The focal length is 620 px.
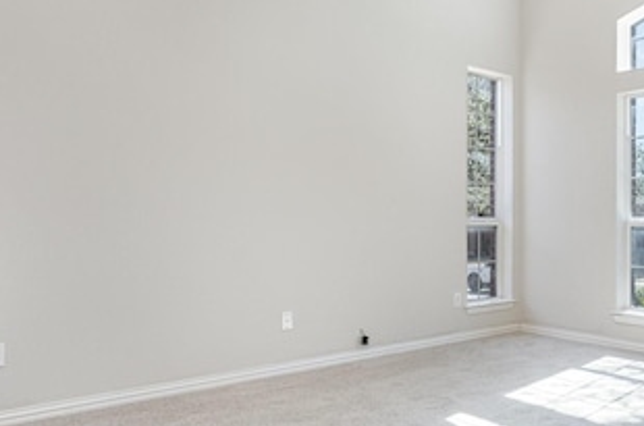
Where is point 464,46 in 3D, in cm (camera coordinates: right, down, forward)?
(126, -145, 534)

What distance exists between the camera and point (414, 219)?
5.05m

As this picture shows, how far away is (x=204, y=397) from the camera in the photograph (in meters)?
3.94

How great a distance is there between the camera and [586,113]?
5.04 m

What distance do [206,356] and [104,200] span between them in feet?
3.72

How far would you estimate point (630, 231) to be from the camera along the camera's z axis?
482cm

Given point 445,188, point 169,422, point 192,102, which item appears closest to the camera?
point 169,422

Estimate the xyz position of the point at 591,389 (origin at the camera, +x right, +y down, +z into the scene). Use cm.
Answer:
(169, 111, 363)

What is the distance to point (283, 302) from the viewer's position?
4.44 metres

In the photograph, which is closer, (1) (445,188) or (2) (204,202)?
(2) (204,202)

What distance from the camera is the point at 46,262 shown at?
12.1 feet

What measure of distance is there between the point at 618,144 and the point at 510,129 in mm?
1081

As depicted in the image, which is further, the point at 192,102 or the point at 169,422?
the point at 192,102

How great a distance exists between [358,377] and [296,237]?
1.06m

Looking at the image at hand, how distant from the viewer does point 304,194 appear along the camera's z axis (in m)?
4.53

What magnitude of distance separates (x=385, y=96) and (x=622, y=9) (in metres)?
2.07

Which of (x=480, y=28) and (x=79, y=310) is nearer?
(x=79, y=310)

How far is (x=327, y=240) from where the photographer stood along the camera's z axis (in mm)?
4624

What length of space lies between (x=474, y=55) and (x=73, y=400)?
399cm

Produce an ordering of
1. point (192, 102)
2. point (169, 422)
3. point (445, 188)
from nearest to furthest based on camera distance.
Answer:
point (169, 422) < point (192, 102) < point (445, 188)

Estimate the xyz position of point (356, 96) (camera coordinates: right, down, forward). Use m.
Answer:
(0.29, -0.87, 4.76)

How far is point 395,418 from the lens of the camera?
10.9 feet

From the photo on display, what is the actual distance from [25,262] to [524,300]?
4.00 meters
